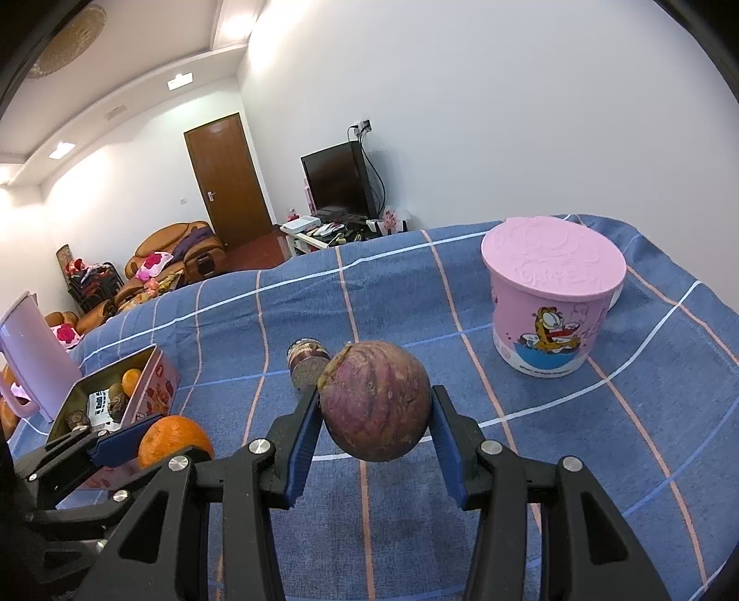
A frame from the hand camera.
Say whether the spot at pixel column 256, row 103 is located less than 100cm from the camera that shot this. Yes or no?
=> no
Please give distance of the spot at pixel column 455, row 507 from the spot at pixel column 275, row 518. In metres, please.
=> approx. 0.102m
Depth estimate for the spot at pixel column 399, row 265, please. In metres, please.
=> approx. 0.256m
